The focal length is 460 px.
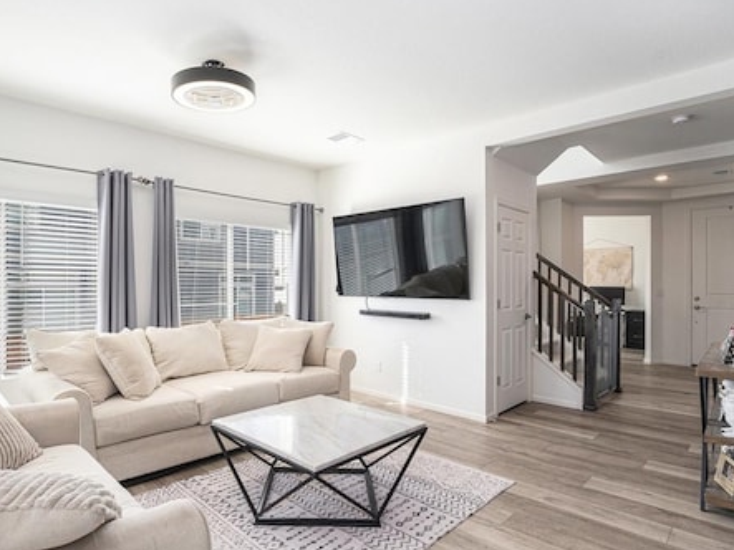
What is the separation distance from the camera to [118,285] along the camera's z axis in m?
3.56

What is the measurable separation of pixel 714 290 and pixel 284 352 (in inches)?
248

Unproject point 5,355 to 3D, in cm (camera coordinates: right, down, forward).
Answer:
(-269, 60, 309)

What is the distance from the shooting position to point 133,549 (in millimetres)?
1029

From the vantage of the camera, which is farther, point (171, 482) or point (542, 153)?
point (542, 153)

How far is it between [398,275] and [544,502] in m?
2.49

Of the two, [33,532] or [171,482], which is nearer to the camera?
[33,532]

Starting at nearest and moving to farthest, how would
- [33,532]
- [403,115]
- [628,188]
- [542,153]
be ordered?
[33,532]
[403,115]
[542,153]
[628,188]

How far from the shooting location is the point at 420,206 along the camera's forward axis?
14.9 feet

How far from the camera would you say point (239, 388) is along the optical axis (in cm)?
320

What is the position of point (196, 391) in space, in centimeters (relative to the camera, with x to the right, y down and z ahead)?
(-120, 82, 307)

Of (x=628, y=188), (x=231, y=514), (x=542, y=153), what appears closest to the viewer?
(x=231, y=514)

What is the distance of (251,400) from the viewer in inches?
128

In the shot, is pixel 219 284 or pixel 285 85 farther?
pixel 219 284

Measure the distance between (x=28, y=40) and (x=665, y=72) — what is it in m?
3.92

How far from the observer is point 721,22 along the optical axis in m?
2.65

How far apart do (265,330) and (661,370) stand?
569 cm

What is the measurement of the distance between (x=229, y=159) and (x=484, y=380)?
3.28 metres

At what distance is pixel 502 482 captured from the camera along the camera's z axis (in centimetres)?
295

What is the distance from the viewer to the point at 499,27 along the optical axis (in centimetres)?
257

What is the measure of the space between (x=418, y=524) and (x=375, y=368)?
2686 millimetres

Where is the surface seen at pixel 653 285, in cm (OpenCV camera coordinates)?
(415, 16, 730)

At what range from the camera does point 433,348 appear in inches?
181
